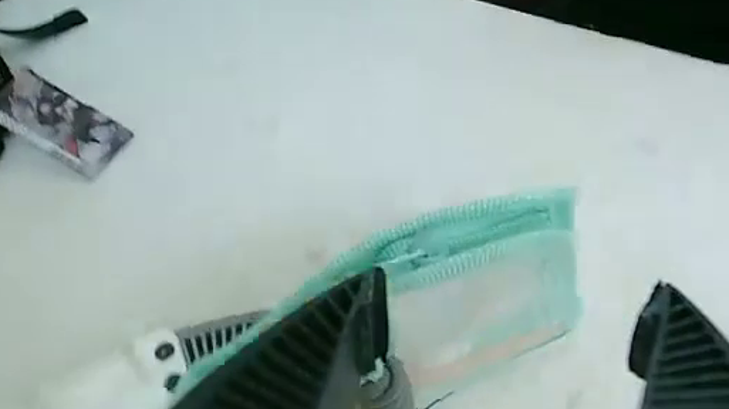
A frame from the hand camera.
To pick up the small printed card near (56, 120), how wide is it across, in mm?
47

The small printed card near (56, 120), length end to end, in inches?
3.8

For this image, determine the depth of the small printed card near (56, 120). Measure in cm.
49.7

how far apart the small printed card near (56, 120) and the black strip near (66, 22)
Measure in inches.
6.5

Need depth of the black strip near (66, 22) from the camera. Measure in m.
0.612

